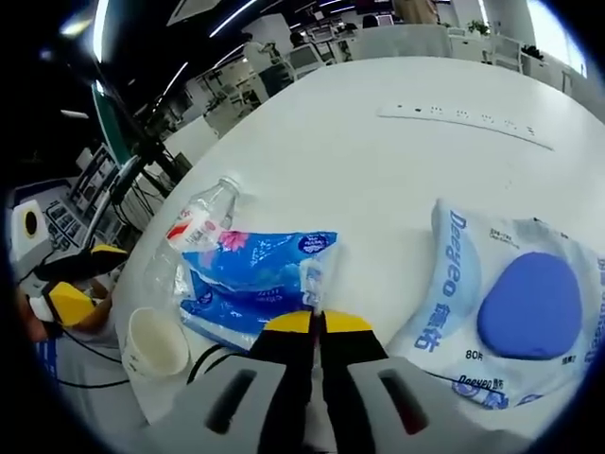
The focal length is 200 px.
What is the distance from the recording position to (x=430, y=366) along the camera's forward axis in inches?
3.09

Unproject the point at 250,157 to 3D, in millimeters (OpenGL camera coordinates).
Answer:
(-122, 120, -361)

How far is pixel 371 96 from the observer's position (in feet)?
1.16

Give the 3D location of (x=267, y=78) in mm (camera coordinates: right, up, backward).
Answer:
(-805, 2485, -2798)

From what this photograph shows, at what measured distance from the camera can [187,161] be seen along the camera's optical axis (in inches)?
60.46

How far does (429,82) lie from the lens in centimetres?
32.9

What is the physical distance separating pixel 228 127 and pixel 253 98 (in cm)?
86.8

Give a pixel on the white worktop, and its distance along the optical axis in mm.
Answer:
(378, 161), 221 mm

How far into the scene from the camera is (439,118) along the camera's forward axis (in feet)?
0.77

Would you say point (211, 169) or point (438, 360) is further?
point (211, 169)

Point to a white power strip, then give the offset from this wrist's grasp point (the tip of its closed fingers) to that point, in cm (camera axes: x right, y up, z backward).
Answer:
[462,119], offset (22.0, 21.0, -8.7)

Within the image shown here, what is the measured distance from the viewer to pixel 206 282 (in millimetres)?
146

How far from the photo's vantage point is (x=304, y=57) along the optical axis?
193.2 cm

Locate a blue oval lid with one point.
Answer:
[514, 303]

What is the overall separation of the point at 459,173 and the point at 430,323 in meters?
0.16

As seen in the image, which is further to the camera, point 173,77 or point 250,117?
point 173,77

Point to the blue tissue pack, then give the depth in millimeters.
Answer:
(254,278), 135 millimeters

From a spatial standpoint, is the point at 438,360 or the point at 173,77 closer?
the point at 438,360

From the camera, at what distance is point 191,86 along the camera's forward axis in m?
3.63

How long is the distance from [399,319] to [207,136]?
204.6 cm

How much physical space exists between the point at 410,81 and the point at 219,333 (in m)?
0.57
